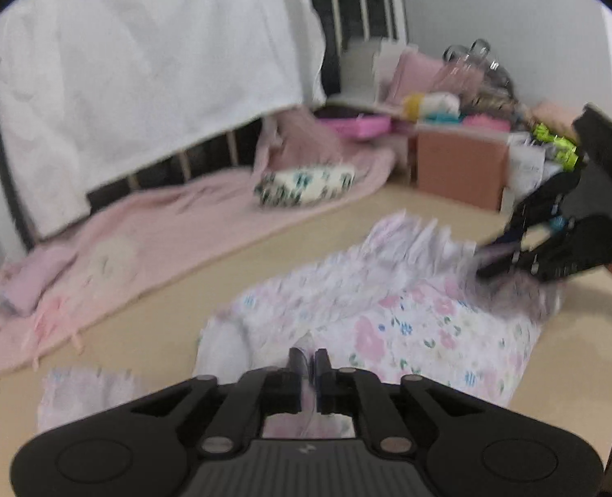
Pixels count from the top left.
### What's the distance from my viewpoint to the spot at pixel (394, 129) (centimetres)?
The depth is 64.5 cm.

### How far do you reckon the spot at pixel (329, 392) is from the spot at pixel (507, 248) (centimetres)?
About 23.8 cm apart.

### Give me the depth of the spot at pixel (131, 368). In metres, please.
I'd say 0.241 m.

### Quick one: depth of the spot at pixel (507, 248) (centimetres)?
Roughly 23.8 cm from the viewpoint.

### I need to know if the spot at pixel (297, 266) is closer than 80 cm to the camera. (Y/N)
Y.

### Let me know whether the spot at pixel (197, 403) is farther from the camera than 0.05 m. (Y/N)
Y.

